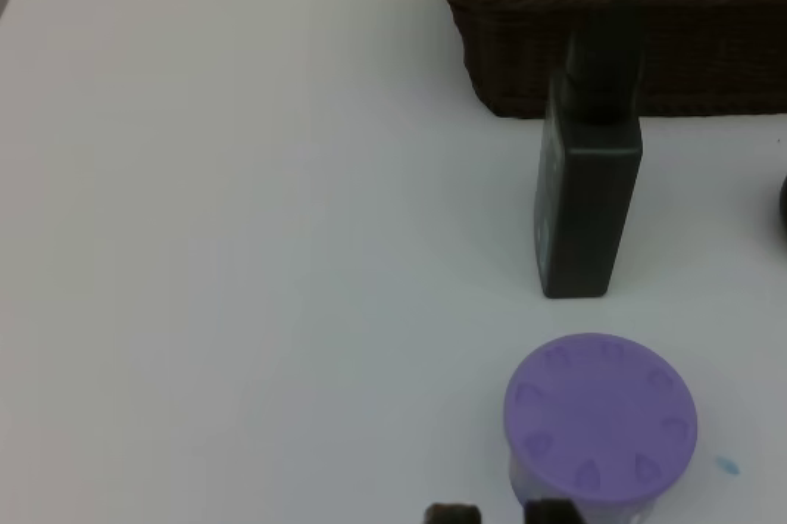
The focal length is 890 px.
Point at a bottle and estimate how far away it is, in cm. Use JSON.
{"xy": [593, 147], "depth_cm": 36.8}
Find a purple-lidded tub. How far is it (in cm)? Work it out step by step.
Pixel: (599, 412)
Endpoints: (507, 390), (684, 470)
Size in the image = √((684 - 507)² + (470 - 390)²) = 194 px
Actual size ≈ 7.4 cm
Depth = focal length · actual size / size in the image = 890 · 7.4 / 194 = 33.9 cm
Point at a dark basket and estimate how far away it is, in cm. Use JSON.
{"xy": [746, 33], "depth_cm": 46.3}
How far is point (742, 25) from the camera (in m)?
0.458
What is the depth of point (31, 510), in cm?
37.6
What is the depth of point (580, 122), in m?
0.375
